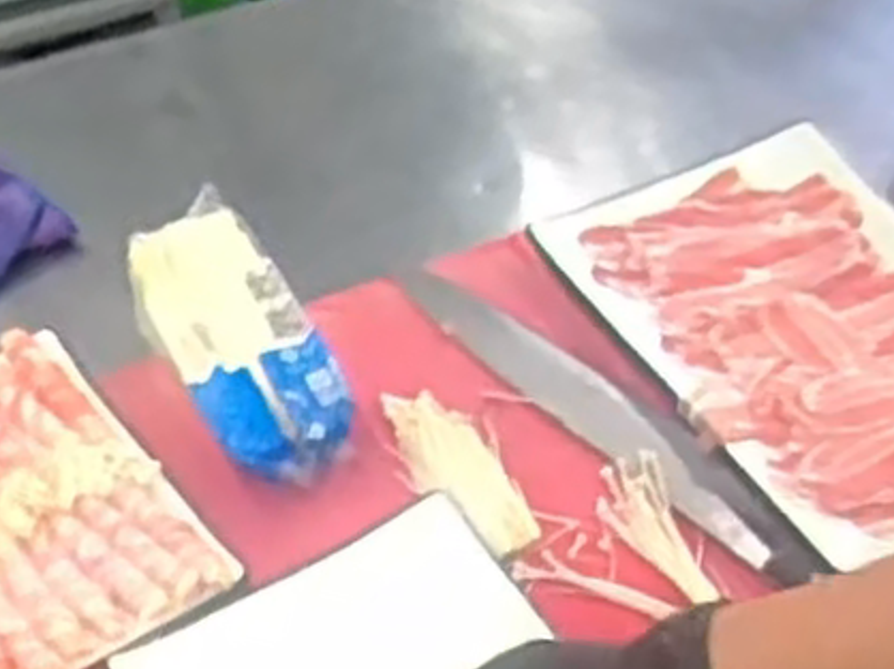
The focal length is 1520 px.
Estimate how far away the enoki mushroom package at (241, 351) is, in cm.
77.9
